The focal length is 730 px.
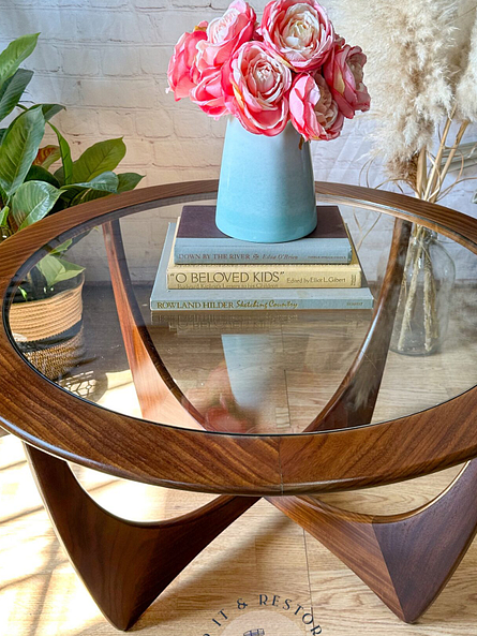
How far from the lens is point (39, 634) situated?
126 centimetres

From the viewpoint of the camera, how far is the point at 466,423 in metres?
0.79

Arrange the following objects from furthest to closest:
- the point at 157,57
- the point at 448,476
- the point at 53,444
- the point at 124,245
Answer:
the point at 157,57 > the point at 448,476 > the point at 124,245 > the point at 53,444

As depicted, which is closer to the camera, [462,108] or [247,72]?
[247,72]

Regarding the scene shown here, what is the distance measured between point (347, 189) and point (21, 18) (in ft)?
3.55

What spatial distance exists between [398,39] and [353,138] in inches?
20.1

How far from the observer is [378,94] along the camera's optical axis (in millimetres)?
1613

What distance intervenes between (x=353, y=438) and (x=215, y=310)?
1.00ft

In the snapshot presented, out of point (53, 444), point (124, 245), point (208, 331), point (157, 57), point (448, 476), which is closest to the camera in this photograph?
point (53, 444)

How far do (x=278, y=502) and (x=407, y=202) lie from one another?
626 millimetres

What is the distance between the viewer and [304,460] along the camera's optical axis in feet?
2.45

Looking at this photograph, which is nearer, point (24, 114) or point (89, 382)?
point (89, 382)

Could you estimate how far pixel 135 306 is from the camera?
40.3 inches

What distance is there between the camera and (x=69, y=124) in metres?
2.05

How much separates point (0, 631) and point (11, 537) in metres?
0.21

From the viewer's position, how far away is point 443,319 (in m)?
1.03

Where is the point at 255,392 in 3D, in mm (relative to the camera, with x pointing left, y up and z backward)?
(-20, -85, -862)

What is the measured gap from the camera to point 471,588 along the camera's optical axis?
1333mm

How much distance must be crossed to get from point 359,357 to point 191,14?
4.31 feet

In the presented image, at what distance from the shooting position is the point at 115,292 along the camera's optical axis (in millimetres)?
1064

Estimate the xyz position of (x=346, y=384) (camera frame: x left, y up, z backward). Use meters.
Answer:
(-0.14, -0.08, -0.92)

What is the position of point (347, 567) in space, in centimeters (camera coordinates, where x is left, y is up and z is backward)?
(-20, -45, -137)
